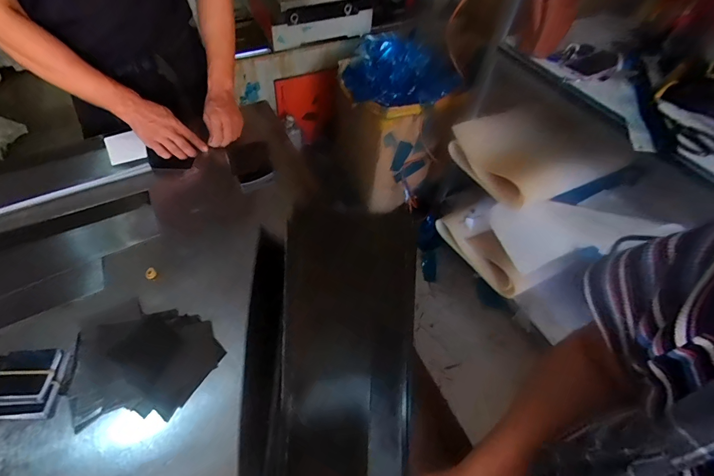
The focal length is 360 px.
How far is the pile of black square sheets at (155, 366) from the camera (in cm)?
55.9
